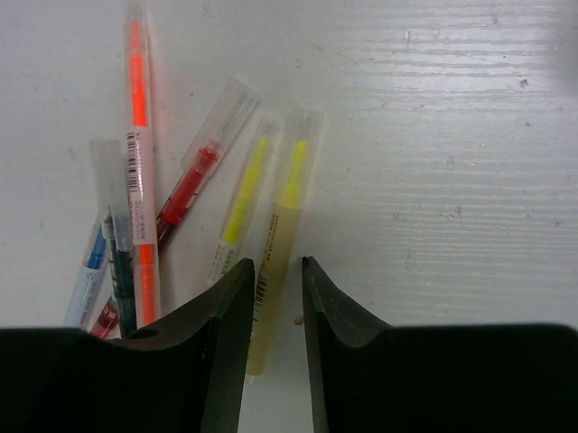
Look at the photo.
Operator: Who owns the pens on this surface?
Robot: Can't tell from the photo.
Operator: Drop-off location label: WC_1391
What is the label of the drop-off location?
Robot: The drop-off location label is WC_1391.
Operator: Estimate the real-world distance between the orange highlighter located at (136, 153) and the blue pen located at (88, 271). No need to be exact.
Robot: 62 millimeters
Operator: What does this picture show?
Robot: It shows a dark gripper above a group of colourful pens or markers lying on a pale surface.
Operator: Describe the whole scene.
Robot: Several slim pens or markers with clear caps lie on a pale surface with fine lines, in colours including yellow, red, orange, blue and black. Two dark gripper fingers reach in from the bottom edge, close to one of the yellow ones. The right side of the surface is mostly empty.
